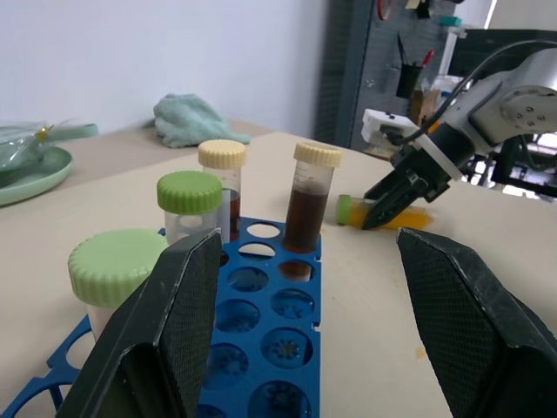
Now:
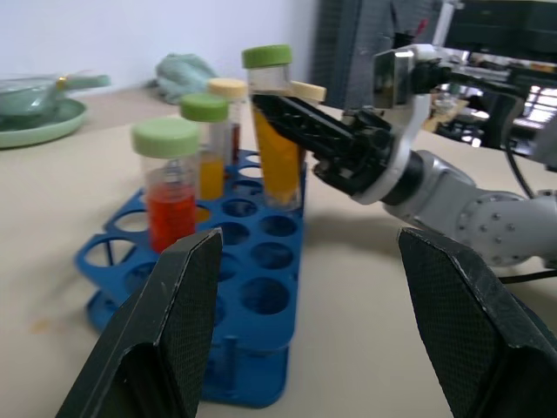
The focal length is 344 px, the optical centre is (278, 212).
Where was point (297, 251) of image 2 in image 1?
[314, 395]
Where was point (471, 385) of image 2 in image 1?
on the gripper
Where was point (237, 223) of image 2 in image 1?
[232, 344]
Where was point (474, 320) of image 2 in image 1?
on the gripper
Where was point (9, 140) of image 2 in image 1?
out of view
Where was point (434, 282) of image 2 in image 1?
on the gripper
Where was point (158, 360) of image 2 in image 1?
on the gripper
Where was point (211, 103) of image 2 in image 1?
[197, 189]
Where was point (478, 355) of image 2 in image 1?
on the gripper
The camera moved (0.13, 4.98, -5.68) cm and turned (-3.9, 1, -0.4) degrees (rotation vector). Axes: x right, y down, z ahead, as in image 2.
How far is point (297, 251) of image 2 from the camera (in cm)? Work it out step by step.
Same point in image 1: (314, 395)
Lens distortion: small
Corrected for the turn = (314, 395) rotated by (3.9, -1, 0.4) degrees = (306, 366)
Parallax in y = 366 - 251 = 115 px
Pixels from centre = 366 - 212 = 154 px
Depth = (focal length × move down - pixels from centre × move ahead) / parallax = (344 × 4.98 - 154 × (-5.68)) / 115 = (1713.12 - (-874.72)) / 115 = 2587.84 / 115 = 22.5 cm
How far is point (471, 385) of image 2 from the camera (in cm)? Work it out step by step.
Same point in image 1: it moves with the camera, so can't triangulate
Depth by eye ≈ 6.6 cm
